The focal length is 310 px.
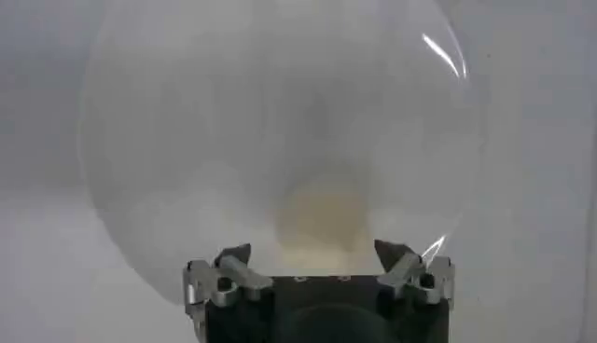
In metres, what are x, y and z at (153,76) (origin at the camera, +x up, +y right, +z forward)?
(0.072, -0.106, 0.218)

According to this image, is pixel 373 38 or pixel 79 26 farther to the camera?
pixel 373 38

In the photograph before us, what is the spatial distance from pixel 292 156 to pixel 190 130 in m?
0.082

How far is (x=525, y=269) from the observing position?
0.325 meters

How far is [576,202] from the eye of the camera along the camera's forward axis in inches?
13.02

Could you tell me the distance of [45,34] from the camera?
0.686 ft

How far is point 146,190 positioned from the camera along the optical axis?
0.224 metres

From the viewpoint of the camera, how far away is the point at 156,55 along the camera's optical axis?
0.216 meters

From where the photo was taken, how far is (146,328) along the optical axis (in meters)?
0.238

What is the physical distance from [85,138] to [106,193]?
0.129 feet

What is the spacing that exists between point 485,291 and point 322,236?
0.196 meters

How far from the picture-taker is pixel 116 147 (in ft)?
0.696

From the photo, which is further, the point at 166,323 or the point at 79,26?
the point at 166,323

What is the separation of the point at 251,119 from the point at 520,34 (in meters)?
0.279

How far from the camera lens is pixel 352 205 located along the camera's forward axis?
0.879ft

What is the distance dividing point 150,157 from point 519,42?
0.355 m

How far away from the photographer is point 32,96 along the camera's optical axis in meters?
0.210

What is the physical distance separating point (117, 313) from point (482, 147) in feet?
1.163

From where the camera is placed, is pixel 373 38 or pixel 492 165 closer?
pixel 373 38

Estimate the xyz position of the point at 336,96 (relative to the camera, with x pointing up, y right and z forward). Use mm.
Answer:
(67, 30, 256)

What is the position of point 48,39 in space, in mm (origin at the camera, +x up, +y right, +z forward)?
(95, -176, 210)
